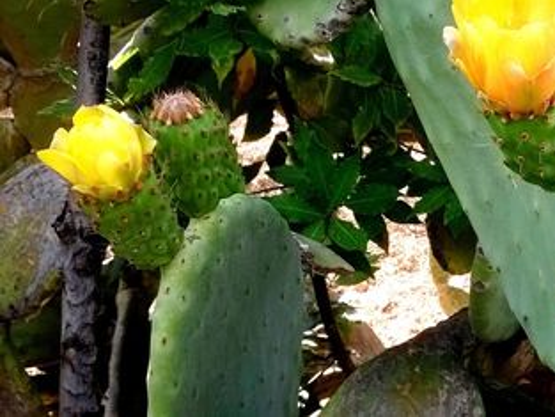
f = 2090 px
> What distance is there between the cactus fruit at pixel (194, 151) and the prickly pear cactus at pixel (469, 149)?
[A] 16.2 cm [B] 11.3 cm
A
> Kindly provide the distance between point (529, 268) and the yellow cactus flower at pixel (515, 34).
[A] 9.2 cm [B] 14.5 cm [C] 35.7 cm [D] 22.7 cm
D
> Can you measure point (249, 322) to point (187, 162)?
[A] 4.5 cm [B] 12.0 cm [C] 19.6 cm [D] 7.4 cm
B
